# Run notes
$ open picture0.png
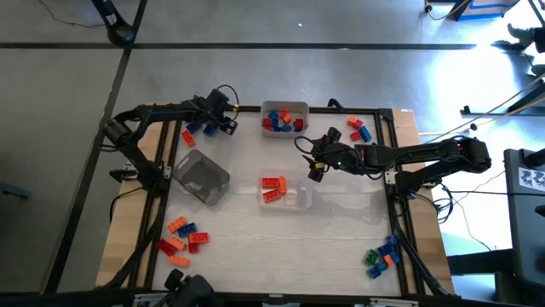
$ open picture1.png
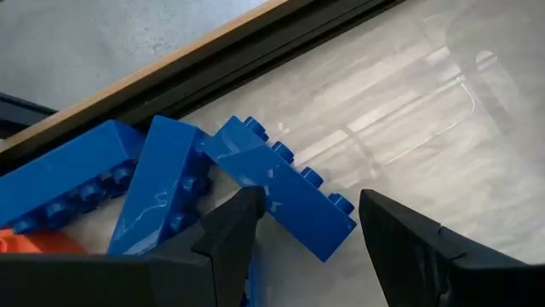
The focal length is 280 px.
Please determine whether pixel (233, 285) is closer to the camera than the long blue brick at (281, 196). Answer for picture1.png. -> yes
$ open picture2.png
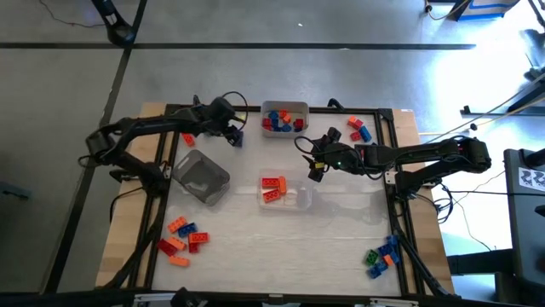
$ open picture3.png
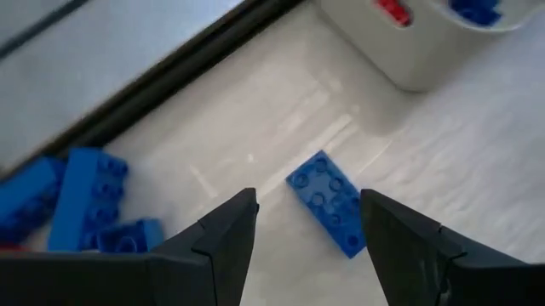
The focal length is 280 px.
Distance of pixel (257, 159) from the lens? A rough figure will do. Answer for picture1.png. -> 109 mm
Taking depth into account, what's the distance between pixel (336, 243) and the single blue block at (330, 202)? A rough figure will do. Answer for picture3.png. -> 25 mm
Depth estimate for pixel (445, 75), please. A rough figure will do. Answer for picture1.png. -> 134 mm
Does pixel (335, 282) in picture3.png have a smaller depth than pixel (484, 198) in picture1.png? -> no
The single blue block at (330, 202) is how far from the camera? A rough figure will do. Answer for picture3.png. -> 176 mm
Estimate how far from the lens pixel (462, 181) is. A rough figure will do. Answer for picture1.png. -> 128 mm
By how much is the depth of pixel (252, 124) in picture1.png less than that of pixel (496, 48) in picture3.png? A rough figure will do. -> 100 mm
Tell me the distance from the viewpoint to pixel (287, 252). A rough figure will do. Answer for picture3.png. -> 187 mm
